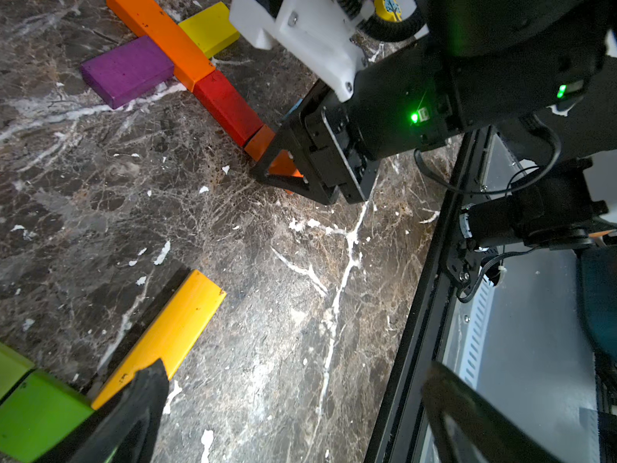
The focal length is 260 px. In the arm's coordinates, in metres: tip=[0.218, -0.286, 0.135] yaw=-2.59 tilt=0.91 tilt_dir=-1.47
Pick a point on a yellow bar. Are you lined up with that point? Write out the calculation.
Yellow bar: pixel (170, 336)
Going straight down, the gripper lands at: (211, 346)
Gap right in the image ≈ -0.030 m
Gap up in the image ≈ 0.008 m
Image right, in the arm's axes = (cos(yaw), sin(yaw)) = (cos(-2.59), sin(-2.59)) = (-0.852, -0.524)
Image up, in the arm's axes = (-sin(yaw), cos(yaw)) = (0.524, -0.852)
Move = gap right · image right + gap up · image up = -0.030 · (-0.852, -0.524) + 0.008 · (0.524, -0.852) = (0.030, 0.009) m
Target = tip + move = (0.218, -0.286) + (0.030, 0.009) = (0.248, -0.277) m
Length of the move = √(0.030² + 0.009²) = 0.031 m
Lined up (within 0.02 m)? 0.031 ≥ 0.02, so no
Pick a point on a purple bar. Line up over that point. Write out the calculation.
Purple bar: pixel (123, 73)
Going straight down, the gripper lands at: (211, 346)
Gap right in the image ≈ -0.085 m
Gap up in the image ≈ 0.181 m
Image right, in the arm's axes = (cos(yaw), sin(yaw)) = (cos(-2.59), sin(-2.59)) = (-0.852, -0.524)
Image up, in the arm's axes = (-sin(yaw), cos(yaw)) = (0.524, -0.852)
Move = gap right · image right + gap up · image up = -0.085 · (-0.852, -0.524) + 0.181 · (0.524, -0.852) = (0.167, -0.110) m
Target = tip + move = (0.218, -0.286) + (0.167, -0.110) = (0.385, -0.396) m
Length of the move = √(0.167² + (-0.110)²) = 0.200 m
Lined up already (within 0.02 m)? 0.200 ≥ 0.02, so no
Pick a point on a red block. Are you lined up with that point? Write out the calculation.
Red block: pixel (214, 91)
Going straight down, the gripper lands at: (211, 346)
Gap right in the image ≈ -0.018 m
Gap up in the image ≈ 0.196 m
Image right, in the arm's axes = (cos(yaw), sin(yaw)) = (cos(-2.59), sin(-2.59)) = (-0.852, -0.524)
Image up, in the arm's axes = (-sin(yaw), cos(yaw)) = (0.524, -0.852)
Move = gap right · image right + gap up · image up = -0.018 · (-0.852, -0.524) + 0.196 · (0.524, -0.852) = (0.118, -0.158) m
Target = tip + move = (0.218, -0.286) + (0.118, -0.158) = (0.336, -0.444) m
Length of the move = √(0.118² + (-0.158)²) = 0.197 m
Lined up (within 0.02 m)? 0.197 ≥ 0.02, so no
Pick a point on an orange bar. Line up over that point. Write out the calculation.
Orange bar: pixel (181, 54)
Going straight down, the gripper lands at: (211, 346)
Gap right in the image ≈ -0.049 m
Gap up in the image ≈ 0.218 m
Image right, in the arm's axes = (cos(yaw), sin(yaw)) = (cos(-2.59), sin(-2.59)) = (-0.852, -0.524)
Image up, in the arm's axes = (-sin(yaw), cos(yaw)) = (0.524, -0.852)
Move = gap right · image right + gap up · image up = -0.049 · (-0.852, -0.524) + 0.218 · (0.524, -0.852) = (0.156, -0.160) m
Target = tip + move = (0.218, -0.286) + (0.156, -0.160) = (0.374, -0.446) m
Length of the move = √(0.156² + (-0.160)²) = 0.223 m
Lined up already (within 0.02 m)? 0.223 ≥ 0.02, so no
